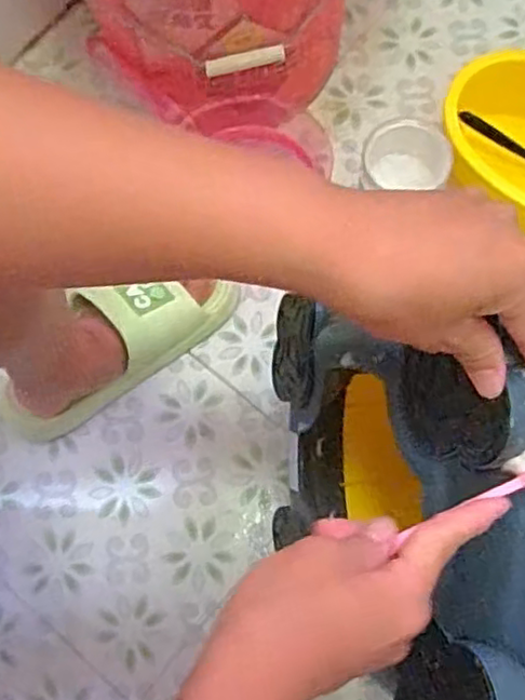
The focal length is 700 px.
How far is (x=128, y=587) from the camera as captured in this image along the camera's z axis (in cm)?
69.8

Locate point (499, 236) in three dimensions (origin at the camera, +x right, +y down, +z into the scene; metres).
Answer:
(0.092, -0.042, 0.273)

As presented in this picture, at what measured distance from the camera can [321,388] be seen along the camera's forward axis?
56.7 centimetres

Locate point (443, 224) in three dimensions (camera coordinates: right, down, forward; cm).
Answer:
(7.0, -4.7, 27.3)

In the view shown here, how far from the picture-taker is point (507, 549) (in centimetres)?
43.1

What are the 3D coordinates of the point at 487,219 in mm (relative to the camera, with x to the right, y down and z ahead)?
(87, -49, 274)

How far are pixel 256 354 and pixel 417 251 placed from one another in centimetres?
49.3

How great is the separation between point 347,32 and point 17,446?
0.603 meters

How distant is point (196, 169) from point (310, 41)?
537 millimetres

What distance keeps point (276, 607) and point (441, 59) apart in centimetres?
77.0

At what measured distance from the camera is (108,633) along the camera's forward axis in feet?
2.252

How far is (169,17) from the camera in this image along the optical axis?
66.1cm

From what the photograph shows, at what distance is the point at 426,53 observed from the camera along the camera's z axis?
0.859 meters

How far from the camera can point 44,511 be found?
28.49 inches

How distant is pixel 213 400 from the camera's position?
749 millimetres

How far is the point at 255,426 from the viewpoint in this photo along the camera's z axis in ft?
2.392
